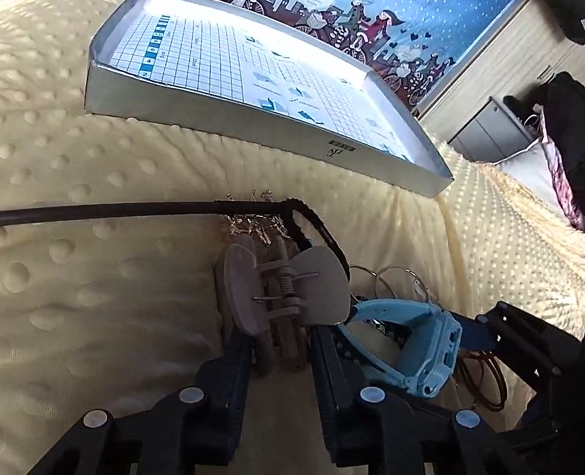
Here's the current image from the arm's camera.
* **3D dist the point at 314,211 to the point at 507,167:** 0.905 meters
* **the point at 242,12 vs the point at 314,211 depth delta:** 0.119 meters
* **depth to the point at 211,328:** 0.120 meters
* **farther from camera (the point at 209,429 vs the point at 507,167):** the point at 507,167
